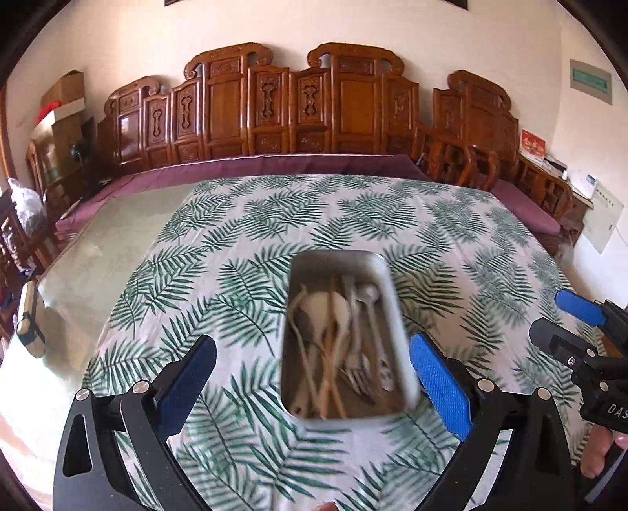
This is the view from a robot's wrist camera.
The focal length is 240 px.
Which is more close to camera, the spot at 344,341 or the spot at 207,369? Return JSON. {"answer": "spot at 207,369"}
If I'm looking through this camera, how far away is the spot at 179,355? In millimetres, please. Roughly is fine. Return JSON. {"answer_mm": 250}
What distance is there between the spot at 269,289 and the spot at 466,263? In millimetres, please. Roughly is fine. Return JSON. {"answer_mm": 347}
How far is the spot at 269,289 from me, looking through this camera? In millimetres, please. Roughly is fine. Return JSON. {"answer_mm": 332}
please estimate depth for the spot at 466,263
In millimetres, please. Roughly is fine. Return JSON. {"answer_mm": 378}
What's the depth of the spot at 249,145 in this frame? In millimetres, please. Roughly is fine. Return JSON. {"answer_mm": 1139}
